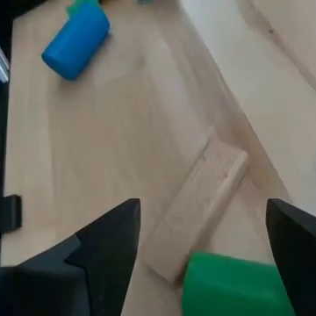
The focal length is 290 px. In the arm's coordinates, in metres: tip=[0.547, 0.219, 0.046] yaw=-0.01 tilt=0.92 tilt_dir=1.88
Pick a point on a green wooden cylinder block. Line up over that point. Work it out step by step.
Green wooden cylinder block: at (232, 283)
Going straight down, the gripper lands at: (231, 233)
Gap right in the image: about 0.003 m
Gap up in the image: about -0.025 m
Image right, in the arm's axes = (cos(yaw), sin(yaw)) = (cos(-0.01), sin(-0.01)) = (1.000, -0.010)
Image up, in the arm's axes = (-sin(yaw), cos(yaw)) = (0.010, 1.000)
Move = gap right * image right + gap up * image up = 0.003 * (1.000, -0.010) + (-0.025) * (0.010, 1.000) = (0.003, -0.025) m
Goal = tip + move = (0.547, 0.219) + (0.003, -0.025) = (0.550, 0.194) m
Distance to move = sqrt(0.003^2 + (-0.025)^2) = 0.025 m
Lined up before moving (within 0.02 m)? 0.025 >= 0.02, so no
